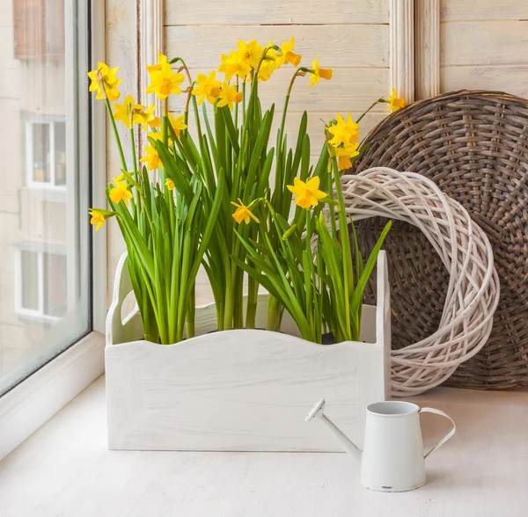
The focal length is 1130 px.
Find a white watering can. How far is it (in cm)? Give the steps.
Position in the image: (389, 444)
Edges: (311, 411), (424, 462)
Size in the image = sqrt((424 - 311)^2 + (462 - 411)^2) = 124 px
Actual size ≈ 13.8 cm
Depth = focal length * actual size / size in the image = 1130 * 13.8 / 124 = 125.8 cm
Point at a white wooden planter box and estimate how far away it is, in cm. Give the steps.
Position in the image: (240, 381)
Edges: (108, 389), (388, 373)
Size in the image = sqrt((388 - 108)^2 + (389 - 373)^2) = 280 px
Actual size ≈ 34.0 cm
Depth = focal length * actual size / size in the image = 1130 * 34.0 / 280 = 137.2 cm
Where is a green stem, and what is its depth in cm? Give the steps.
Position in the image: (344, 248)
Edges: (333, 156), (351, 338)
Size in the image = sqrt((351 - 333)^2 + (338 - 156)^2) = 183 px
Actual size ≈ 22.1 cm
Depth = focal length * actual size / size in the image = 1130 * 22.1 / 183 = 136.5 cm
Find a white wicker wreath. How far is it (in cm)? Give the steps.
Position in the image: (456, 258)
Edges: (405, 172), (459, 362)
Size in the image = sqrt((459 - 405)^2 + (362 - 172)^2) = 198 px
Actual size ≈ 27.3 cm
Depth = focal length * actual size / size in the image = 1130 * 27.3 / 198 = 155.8 cm
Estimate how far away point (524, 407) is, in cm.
157.2
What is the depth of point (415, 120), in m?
1.68
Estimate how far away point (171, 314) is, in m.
1.41
